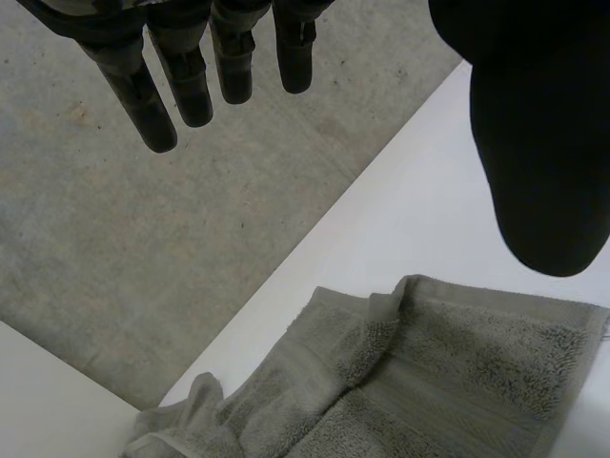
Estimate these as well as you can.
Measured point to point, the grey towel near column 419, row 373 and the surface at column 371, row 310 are 62 mm apart.
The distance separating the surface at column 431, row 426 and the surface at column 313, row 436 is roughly 93 mm.
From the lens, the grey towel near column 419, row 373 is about 249 mm away.
